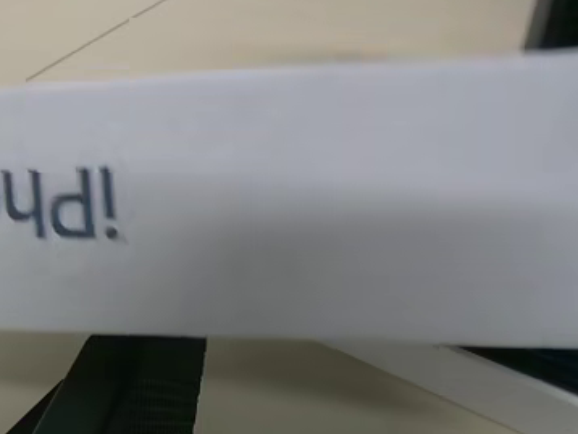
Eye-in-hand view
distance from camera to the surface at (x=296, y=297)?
63 mm
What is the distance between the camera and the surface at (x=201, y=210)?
64 mm
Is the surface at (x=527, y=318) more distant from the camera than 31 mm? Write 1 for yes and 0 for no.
1
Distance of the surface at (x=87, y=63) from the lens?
270 mm
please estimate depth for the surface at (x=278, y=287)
63 mm
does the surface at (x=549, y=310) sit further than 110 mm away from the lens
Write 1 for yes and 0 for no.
0
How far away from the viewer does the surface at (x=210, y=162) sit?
63 mm
